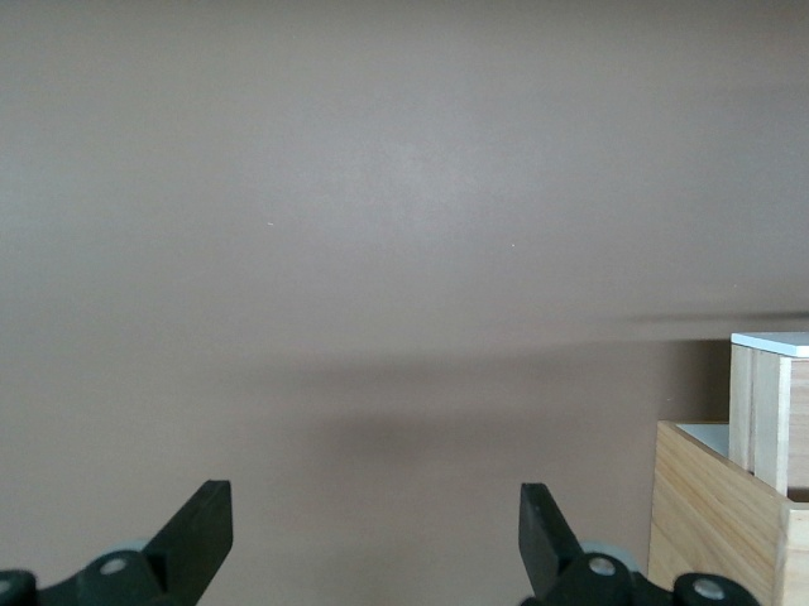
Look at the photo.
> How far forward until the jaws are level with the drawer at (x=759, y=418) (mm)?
253 millimetres
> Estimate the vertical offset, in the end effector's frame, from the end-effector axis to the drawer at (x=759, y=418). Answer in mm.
down 55 millimetres
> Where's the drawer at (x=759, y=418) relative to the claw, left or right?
right
